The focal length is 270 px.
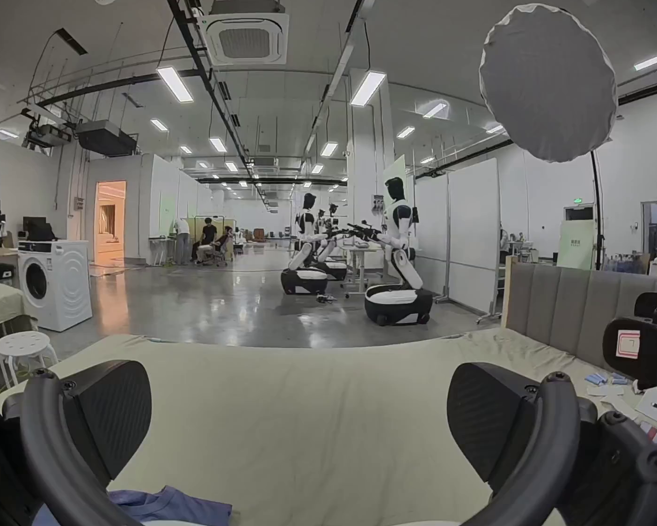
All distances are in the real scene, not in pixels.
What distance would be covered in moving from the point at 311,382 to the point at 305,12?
5.918 m

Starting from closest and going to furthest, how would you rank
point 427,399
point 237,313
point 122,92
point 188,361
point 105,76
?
point 427,399 < point 188,361 < point 237,313 < point 105,76 < point 122,92

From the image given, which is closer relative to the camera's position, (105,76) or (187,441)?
(187,441)

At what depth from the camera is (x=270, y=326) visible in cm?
275.0

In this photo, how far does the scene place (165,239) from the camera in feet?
21.302

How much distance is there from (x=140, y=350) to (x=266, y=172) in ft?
27.351

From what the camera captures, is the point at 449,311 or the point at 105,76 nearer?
the point at 449,311

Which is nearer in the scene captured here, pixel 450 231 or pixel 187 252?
pixel 450 231

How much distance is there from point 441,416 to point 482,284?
8.874 ft

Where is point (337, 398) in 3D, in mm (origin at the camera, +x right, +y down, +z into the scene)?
(34, 406, 733)

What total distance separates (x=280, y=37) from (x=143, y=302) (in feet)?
12.943

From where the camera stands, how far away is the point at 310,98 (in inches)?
266.04

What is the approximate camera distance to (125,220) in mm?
5849

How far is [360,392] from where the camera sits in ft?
2.519

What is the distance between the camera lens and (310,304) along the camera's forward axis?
3.653 metres

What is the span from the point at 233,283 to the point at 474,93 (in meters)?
8.488

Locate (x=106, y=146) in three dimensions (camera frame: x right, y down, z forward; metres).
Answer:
(-5.750, -2.923, 4.792)

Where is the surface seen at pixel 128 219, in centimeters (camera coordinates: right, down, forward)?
(-549.3, -109.7, 585.8)

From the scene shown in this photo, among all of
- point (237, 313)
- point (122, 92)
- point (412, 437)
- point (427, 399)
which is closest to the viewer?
point (412, 437)

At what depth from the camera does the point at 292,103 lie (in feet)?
23.632

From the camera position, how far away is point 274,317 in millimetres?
3026

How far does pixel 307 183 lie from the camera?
8.295 metres

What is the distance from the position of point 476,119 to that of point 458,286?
728.7 cm
